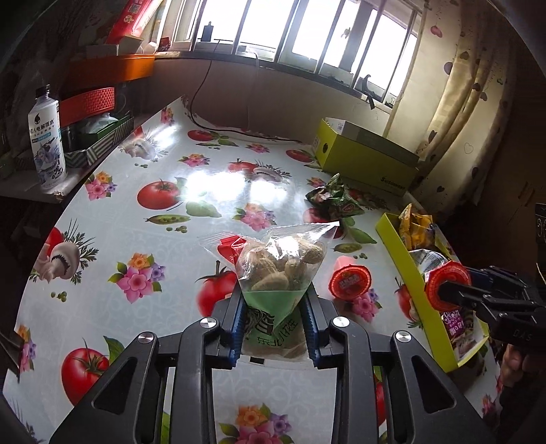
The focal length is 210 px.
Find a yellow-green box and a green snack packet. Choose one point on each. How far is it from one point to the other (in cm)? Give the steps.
Yellow-green box: at (349, 150), depth ≈ 43.4 cm
Green snack packet: at (332, 199), depth ≈ 31.5 cm
Offset in the image plane ≈ 15.9 cm
Depth offset = 43.4 - 31.5 = 11.9 cm
Straight-line distance = √(offset in the image plane² + depth offset²) = √(15.9² + 11.9²) = 19.9 cm
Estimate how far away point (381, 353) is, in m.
0.062
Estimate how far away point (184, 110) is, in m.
0.458
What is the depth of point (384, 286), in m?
0.250
